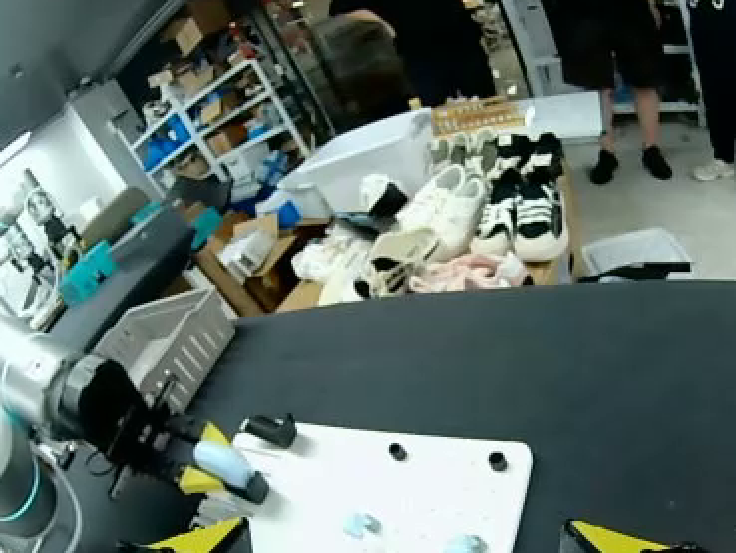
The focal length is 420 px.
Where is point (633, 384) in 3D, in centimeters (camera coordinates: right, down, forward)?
(19.8, 7.2, 26.1)

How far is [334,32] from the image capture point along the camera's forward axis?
3.35 m

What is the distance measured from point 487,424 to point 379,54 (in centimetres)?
372.1

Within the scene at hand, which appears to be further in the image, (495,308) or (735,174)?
(735,174)

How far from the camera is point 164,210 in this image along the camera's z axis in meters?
1.48

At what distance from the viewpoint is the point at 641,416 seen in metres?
0.24

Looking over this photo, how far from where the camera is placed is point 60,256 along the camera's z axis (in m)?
1.29

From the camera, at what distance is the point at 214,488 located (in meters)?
0.30

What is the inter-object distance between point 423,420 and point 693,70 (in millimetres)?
3058

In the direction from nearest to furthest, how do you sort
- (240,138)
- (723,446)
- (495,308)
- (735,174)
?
1. (723,446)
2. (495,308)
3. (735,174)
4. (240,138)

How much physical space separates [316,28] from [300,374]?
377.9cm

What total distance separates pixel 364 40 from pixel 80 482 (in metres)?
3.73

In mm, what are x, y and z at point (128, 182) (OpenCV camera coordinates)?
(-2905, -1291, 4504)

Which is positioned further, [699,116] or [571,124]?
[699,116]

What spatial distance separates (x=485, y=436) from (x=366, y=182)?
942 millimetres

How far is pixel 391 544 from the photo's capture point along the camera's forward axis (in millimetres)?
242

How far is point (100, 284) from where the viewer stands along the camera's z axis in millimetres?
1916

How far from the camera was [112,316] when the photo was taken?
1.25m

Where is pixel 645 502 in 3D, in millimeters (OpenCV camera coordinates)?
(172, 131, 190)

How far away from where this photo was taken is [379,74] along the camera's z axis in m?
3.48

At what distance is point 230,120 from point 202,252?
272.0 centimetres

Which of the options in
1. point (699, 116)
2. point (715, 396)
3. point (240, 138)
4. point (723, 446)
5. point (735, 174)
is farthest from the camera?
point (240, 138)

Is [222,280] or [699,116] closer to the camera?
[222,280]
